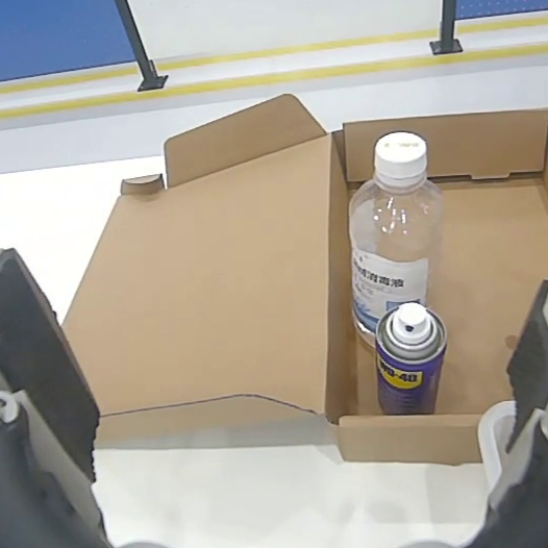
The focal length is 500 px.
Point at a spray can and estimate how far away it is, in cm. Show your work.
Pixel: (412, 335)
Opposite edges: (376, 358), (443, 358)
Apparent span = 443 − 376 = 67 px
Real span ≈ 4.0 cm
Depth = focal length × real span / apparent span = 500 × 4.0 / 67 = 29.9 cm
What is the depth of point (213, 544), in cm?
33.3
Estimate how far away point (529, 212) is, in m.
0.482
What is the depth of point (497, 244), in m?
0.463
